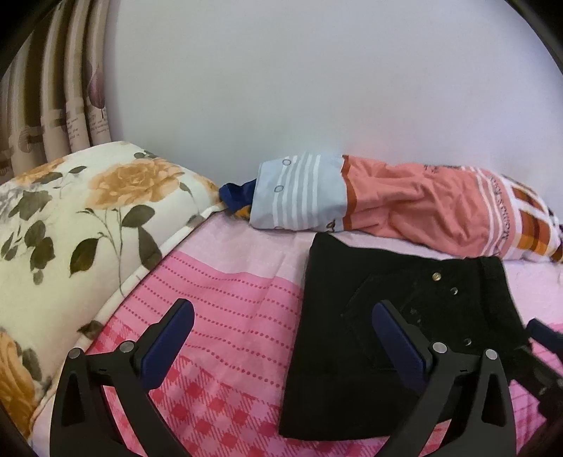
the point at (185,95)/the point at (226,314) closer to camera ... the point at (226,314)
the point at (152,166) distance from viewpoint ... 13.7 inches
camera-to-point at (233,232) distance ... 13.6 inches
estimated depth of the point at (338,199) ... 12.2 inches
